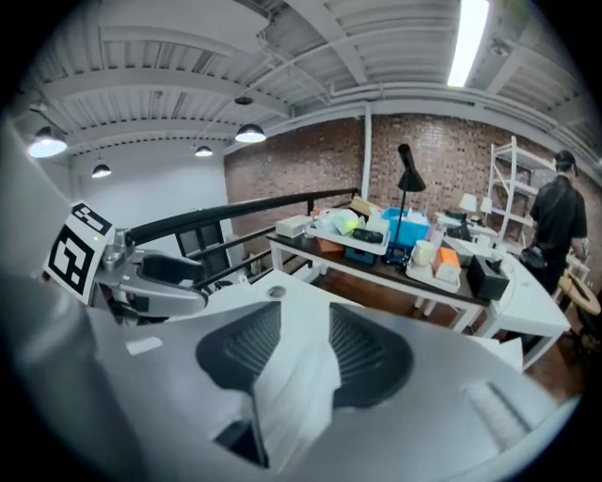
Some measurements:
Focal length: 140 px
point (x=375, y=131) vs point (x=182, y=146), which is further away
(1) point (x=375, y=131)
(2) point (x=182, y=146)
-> (2)
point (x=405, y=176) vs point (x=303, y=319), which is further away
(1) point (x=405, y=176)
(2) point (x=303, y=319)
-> (1)
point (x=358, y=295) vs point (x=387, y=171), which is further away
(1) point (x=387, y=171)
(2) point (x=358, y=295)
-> (1)
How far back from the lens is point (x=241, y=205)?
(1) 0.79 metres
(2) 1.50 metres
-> (1)
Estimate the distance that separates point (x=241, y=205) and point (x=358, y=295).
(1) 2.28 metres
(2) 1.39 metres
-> (2)
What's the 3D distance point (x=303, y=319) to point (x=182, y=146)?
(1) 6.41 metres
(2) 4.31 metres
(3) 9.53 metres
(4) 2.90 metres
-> (1)
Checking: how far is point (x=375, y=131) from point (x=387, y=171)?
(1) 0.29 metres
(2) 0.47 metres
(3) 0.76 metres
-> (3)
